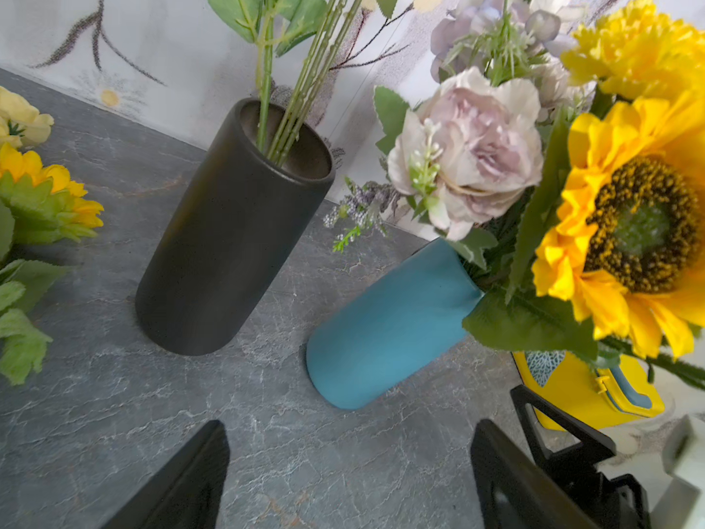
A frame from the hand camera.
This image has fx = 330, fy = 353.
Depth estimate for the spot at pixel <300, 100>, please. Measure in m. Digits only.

0.209

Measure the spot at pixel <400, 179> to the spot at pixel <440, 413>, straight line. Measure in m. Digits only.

0.405

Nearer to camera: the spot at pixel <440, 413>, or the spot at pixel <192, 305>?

spot at pixel <192, 305>

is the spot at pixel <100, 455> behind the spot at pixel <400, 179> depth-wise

yes

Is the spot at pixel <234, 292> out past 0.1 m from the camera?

yes

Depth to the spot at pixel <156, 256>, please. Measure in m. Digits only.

0.249

